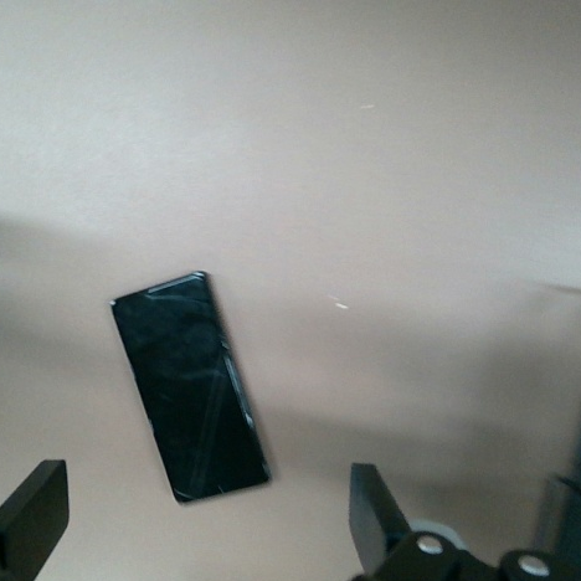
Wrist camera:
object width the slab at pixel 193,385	0.074 m
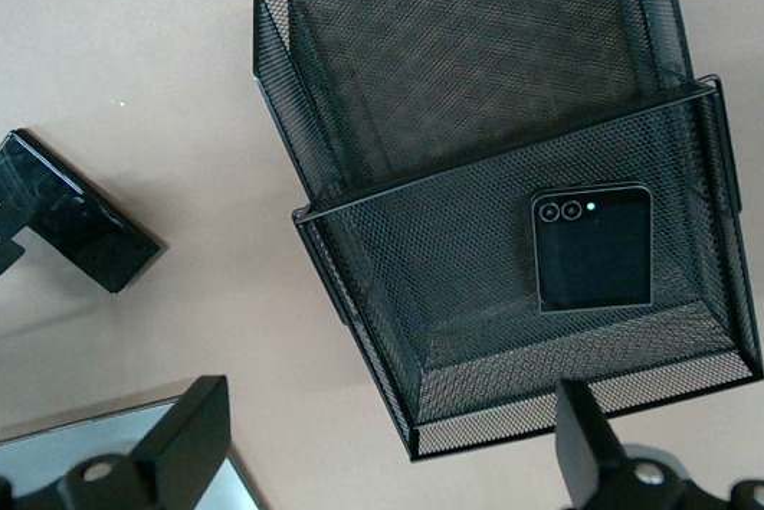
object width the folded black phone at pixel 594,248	0.070 m
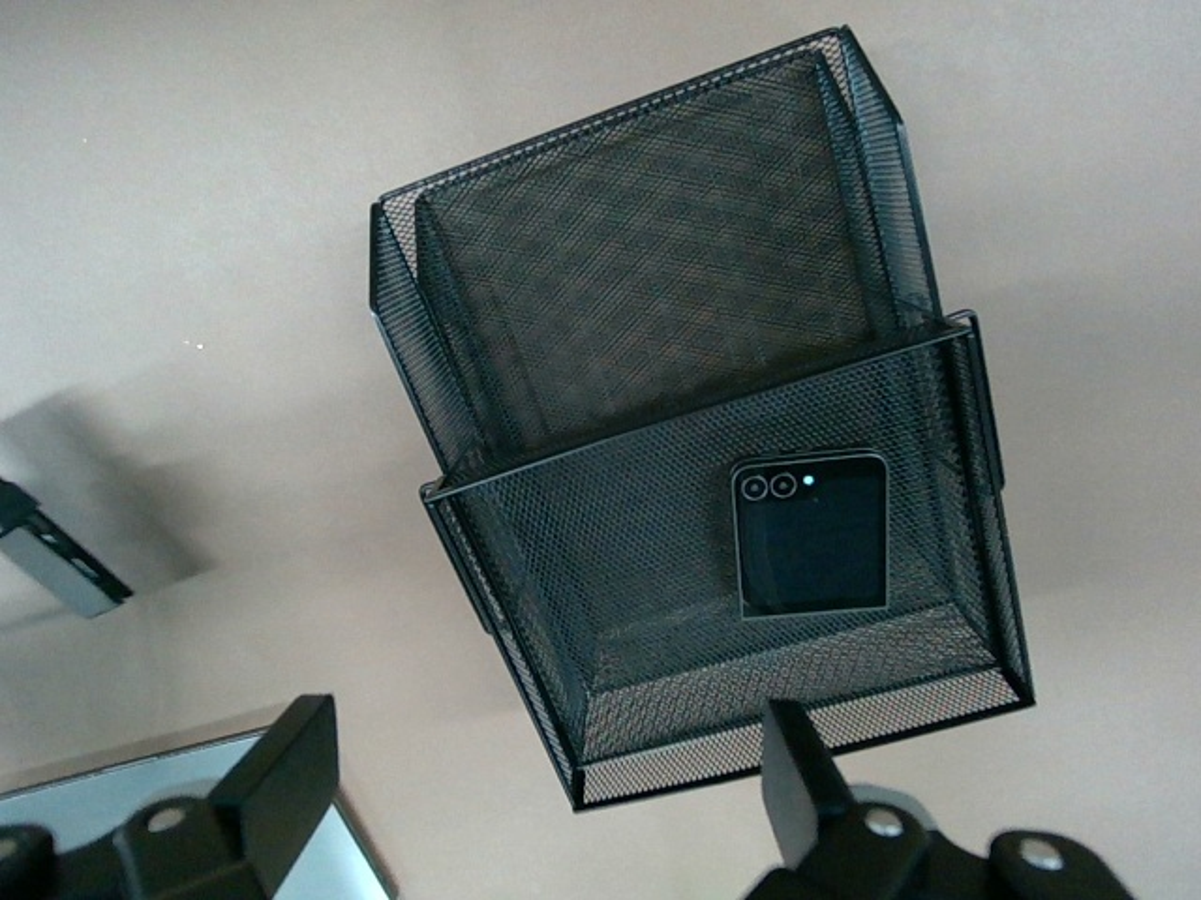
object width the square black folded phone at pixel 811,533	0.070 m
